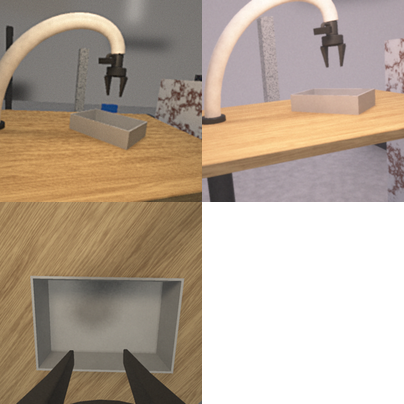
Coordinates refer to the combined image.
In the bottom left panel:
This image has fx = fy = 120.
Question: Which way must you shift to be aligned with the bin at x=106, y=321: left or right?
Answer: Right

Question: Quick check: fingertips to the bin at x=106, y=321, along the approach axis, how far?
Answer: 6.2 in

